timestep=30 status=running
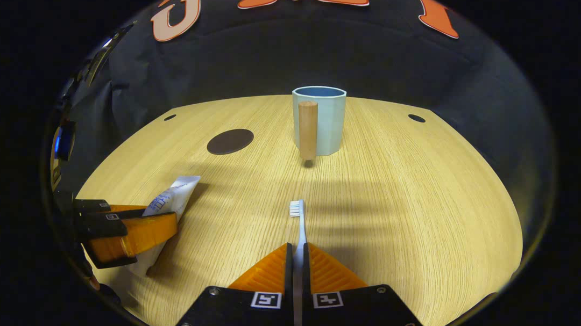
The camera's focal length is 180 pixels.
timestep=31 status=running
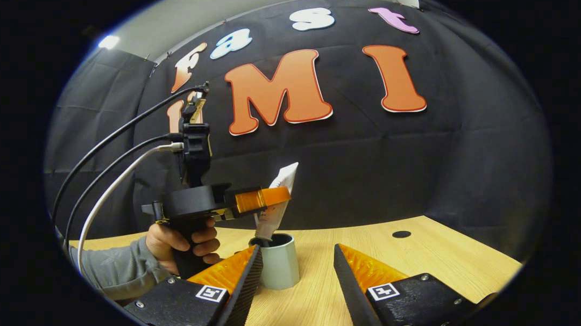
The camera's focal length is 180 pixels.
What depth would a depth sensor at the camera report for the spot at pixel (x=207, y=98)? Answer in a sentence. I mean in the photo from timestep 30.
The spot at pixel (x=207, y=98) sits about 0.533 m away.
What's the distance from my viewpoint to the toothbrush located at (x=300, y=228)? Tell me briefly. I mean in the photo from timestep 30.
Close to 0.156 m.
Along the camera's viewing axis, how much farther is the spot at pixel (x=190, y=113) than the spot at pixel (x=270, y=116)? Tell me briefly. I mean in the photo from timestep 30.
Around 0.092 m deeper.
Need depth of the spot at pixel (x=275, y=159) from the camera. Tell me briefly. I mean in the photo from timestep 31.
Around 0.528 m.
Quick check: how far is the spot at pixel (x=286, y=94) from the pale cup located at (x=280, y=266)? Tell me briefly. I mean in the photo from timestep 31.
~0.494 m
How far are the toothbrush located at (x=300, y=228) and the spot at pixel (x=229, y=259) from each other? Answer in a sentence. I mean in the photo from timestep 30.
I'd say 0.078 m.
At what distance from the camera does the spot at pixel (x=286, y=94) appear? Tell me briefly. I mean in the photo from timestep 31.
Approximately 0.489 m.
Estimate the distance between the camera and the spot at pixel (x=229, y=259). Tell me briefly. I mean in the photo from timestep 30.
0.132 m or so.
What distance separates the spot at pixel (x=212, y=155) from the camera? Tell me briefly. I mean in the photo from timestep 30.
Close to 0.267 m.
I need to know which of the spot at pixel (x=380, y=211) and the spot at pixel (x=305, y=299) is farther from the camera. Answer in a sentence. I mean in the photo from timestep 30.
The spot at pixel (x=380, y=211) is farther.
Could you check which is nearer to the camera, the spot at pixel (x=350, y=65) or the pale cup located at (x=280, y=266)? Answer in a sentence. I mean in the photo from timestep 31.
The pale cup located at (x=280, y=266) is closer to the camera.
